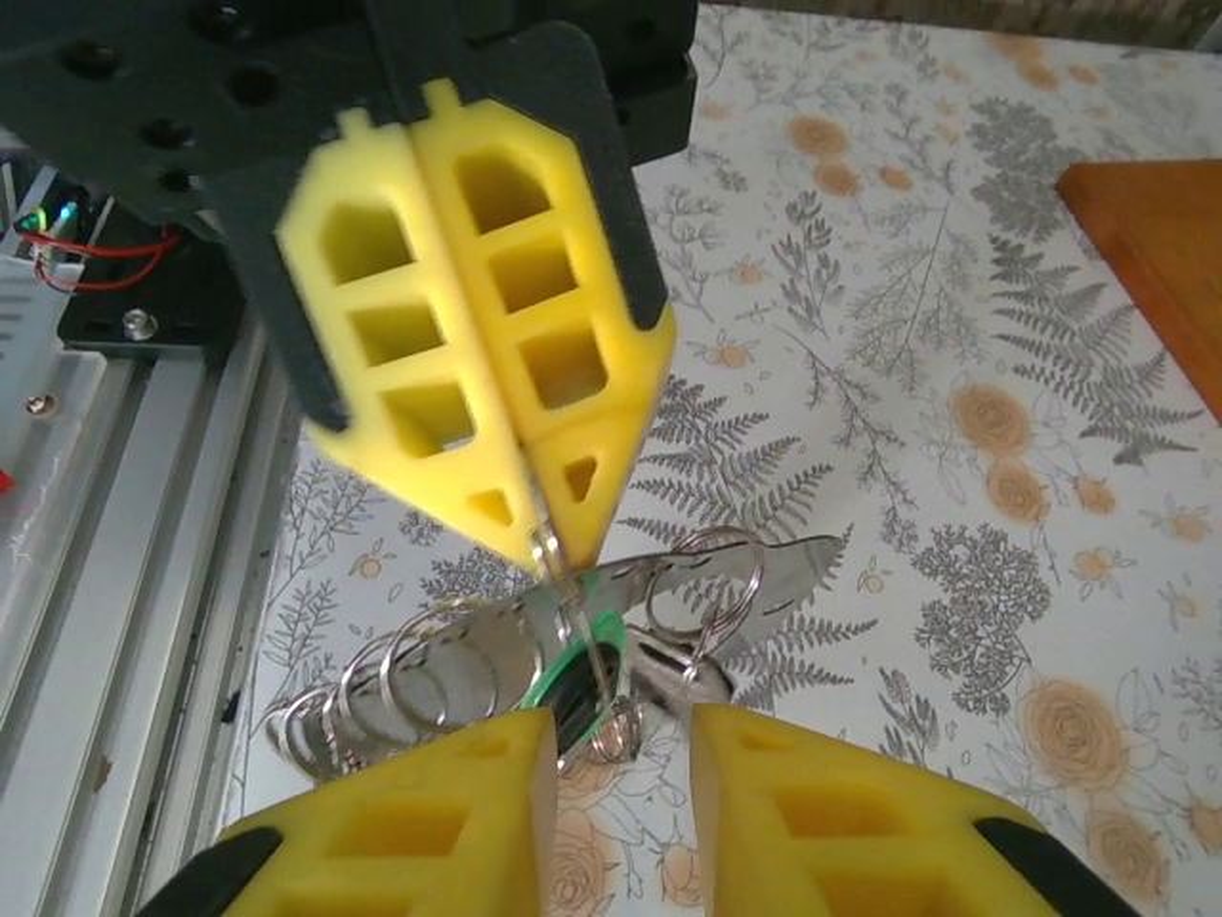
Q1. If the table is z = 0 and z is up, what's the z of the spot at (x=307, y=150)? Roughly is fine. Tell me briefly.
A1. Its height is 21 cm.

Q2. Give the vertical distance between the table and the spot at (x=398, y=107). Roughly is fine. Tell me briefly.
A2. It's 22 cm up.

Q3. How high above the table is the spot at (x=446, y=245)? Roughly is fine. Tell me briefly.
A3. Its height is 21 cm.

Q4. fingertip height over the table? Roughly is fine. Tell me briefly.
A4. The tips are 18 cm up.

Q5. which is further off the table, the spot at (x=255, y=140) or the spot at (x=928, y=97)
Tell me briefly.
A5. It's the spot at (x=255, y=140).

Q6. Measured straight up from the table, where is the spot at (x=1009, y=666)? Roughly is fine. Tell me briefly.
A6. It's 0 cm up.

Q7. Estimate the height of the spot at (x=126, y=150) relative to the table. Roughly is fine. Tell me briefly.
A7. It's 20 cm up.

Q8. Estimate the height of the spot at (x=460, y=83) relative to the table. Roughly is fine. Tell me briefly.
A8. It's 22 cm up.

